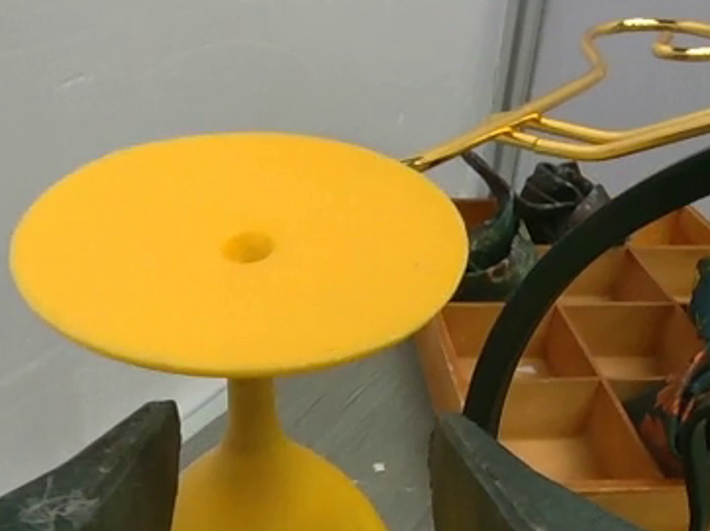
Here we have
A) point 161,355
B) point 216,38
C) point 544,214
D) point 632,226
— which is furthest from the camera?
point 544,214

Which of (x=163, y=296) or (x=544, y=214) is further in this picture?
(x=544, y=214)

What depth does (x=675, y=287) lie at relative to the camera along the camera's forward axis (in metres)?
0.620

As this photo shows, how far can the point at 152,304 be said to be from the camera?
0.345 ft

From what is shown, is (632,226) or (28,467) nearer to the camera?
(632,226)

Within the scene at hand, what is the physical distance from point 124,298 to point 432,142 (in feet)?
2.003

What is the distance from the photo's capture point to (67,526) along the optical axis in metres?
0.083

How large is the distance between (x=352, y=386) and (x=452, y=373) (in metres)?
0.086

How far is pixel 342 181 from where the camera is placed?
137mm

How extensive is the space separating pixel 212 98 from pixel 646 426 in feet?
0.964

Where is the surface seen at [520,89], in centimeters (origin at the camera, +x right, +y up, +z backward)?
(16.1, 17.0, -77.5)

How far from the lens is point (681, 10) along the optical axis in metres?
0.688

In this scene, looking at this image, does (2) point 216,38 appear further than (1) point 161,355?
Yes

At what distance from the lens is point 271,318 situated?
105 mm

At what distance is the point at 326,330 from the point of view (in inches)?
4.04

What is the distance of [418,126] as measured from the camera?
664 millimetres

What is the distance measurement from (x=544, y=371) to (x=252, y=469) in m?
0.407

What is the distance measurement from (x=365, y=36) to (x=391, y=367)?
0.231 metres

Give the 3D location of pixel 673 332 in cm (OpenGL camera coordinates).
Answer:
(21.5, -4.6, -52.8)

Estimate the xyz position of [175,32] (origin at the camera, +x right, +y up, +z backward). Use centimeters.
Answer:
(-9.2, 11.8, -39.7)

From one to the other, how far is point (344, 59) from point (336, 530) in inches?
16.91

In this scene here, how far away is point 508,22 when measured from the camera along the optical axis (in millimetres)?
746

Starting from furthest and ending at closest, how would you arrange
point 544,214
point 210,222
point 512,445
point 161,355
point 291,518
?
1. point 544,214
2. point 512,445
3. point 291,518
4. point 210,222
5. point 161,355
